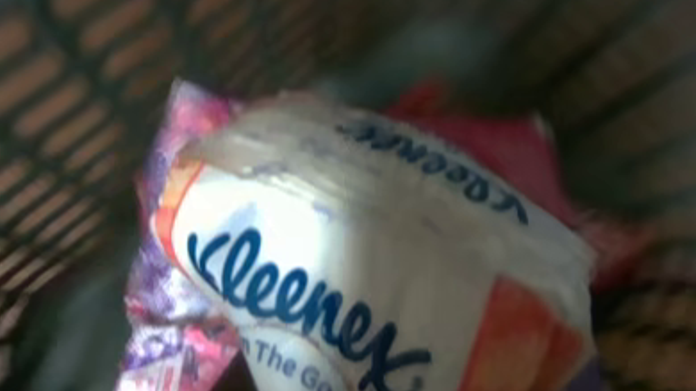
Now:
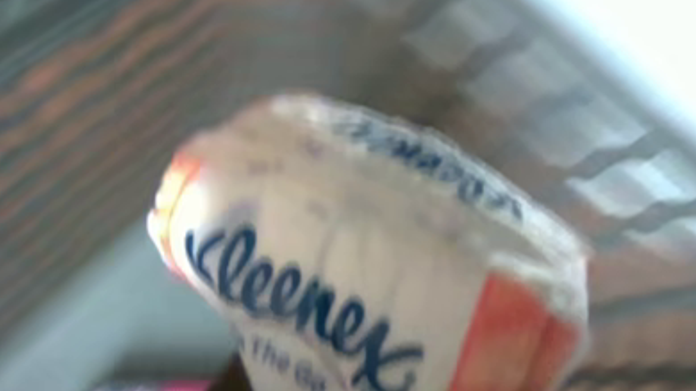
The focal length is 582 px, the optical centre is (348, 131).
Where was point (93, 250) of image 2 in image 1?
[294, 88]
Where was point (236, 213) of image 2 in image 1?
moved
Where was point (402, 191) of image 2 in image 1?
moved
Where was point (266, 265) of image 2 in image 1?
moved
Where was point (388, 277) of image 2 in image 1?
moved
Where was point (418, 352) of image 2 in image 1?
moved
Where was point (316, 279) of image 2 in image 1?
moved
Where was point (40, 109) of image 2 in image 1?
out of view
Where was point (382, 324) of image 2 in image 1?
moved
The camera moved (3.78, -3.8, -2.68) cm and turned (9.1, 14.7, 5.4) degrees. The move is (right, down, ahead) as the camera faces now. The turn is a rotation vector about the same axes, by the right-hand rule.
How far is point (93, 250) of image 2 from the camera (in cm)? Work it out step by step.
In image 1: (294, 88)
Lens distortion: small
Corrected for the turn = (294, 88) rotated by (-9.1, -14.7, -5.4) degrees = (136, 194)
Parallax in y = 194 - 250 = -56 px
Pixels from centre = 194 - 131 = 63 px
Depth = (focal length * move down - pixels from centre * move ahead) / parallax = (582 * (-3.8) - 63 * (-2.68)) / (-56) = (-2211.6 - (-168.84)) / (-56) = -2042.76 / (-56) = 36.5 cm
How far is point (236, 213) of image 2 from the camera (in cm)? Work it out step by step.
In image 1: it moved, so can't triangulate
Depth by eye: about 7.6 cm
